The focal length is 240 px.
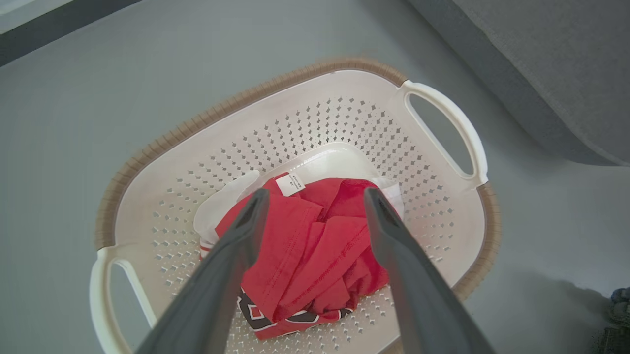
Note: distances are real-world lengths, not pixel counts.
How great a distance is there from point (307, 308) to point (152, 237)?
0.536 feet

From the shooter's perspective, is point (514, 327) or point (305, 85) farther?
point (514, 327)

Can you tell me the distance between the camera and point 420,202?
0.282 metres

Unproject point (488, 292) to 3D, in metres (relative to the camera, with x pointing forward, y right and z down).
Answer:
(0.344, 0.255, 0.159)

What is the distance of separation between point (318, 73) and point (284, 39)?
0.704 ft

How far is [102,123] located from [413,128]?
1.416ft

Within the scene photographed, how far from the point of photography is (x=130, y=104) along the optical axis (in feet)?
1.142

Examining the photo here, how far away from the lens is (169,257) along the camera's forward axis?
0.724 feet

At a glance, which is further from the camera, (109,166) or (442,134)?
(442,134)

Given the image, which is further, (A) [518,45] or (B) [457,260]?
(A) [518,45]

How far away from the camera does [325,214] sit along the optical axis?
26.7 centimetres

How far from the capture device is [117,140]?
0.336 meters

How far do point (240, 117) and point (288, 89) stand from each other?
0.182 feet

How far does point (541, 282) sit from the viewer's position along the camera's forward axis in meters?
0.353

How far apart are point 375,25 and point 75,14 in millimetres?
503

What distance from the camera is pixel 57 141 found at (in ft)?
1.065

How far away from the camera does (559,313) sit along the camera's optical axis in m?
0.343

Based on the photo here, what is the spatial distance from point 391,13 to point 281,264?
46.9 centimetres

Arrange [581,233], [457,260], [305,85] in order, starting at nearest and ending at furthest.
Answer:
[457,260] < [305,85] < [581,233]

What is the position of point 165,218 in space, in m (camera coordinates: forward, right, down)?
(0.234, -0.152, 0.032)

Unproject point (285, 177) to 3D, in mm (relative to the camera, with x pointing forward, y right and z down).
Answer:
(310, -41, -11)

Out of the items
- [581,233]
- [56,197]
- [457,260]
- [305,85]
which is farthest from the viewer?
[581,233]

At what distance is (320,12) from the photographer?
0.413m
